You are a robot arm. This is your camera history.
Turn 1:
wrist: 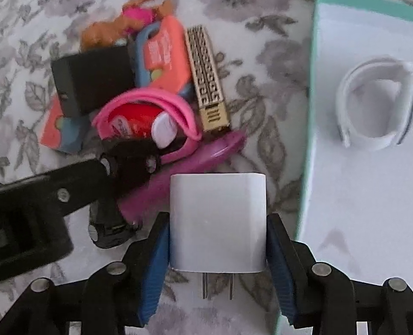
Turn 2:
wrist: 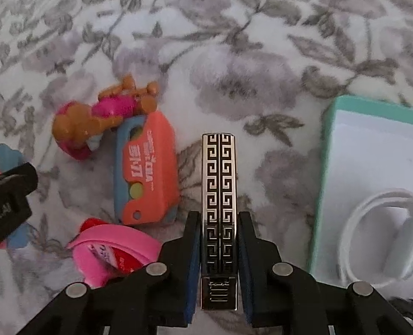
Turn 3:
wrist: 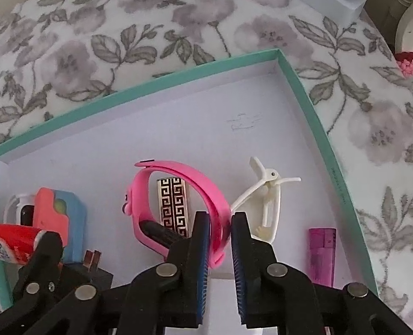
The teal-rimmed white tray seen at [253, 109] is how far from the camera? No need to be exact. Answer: 0.21 meters
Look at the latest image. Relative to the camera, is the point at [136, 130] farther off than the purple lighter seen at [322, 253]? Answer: yes
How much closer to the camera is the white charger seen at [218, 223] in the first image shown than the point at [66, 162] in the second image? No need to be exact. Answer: 0.08 meters
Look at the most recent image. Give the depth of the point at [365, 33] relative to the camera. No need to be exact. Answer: 0.22 meters
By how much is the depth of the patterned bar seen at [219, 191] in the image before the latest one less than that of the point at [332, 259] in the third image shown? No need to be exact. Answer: 0.05 meters
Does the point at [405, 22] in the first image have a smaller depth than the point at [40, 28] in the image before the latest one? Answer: yes
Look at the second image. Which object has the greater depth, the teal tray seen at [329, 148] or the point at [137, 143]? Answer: the point at [137, 143]
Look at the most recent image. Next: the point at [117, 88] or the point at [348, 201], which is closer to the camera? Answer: the point at [348, 201]
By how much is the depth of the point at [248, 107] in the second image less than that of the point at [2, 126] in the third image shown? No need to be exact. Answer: 0.05 meters
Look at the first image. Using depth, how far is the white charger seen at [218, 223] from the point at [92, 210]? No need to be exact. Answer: 0.08 meters
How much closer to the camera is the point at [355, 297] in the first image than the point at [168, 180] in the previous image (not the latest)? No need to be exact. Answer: 0.09 meters
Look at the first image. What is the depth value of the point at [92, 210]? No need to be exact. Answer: 0.15 meters
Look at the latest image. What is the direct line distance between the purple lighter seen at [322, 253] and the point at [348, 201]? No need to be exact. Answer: 0.04 meters
